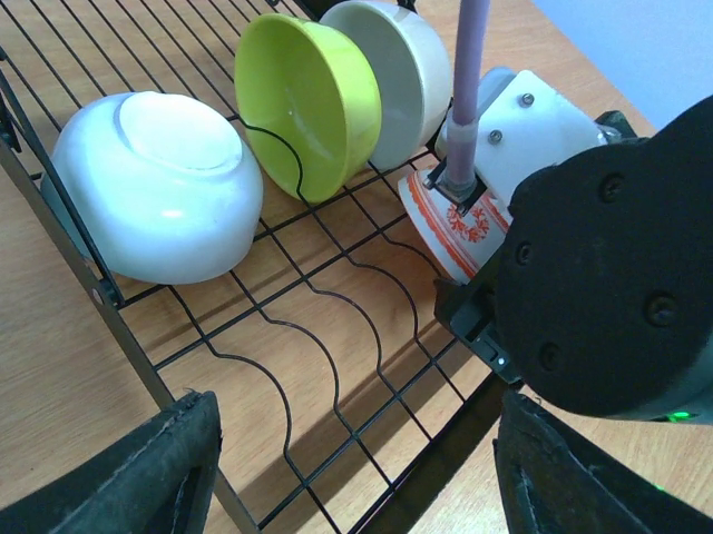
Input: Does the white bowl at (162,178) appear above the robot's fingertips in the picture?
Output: Yes.
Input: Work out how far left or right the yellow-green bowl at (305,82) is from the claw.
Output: 3.7cm left, roughly.
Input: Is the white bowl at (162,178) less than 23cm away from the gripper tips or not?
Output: yes
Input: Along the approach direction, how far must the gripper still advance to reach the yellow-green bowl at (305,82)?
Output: 25.0cm forward.
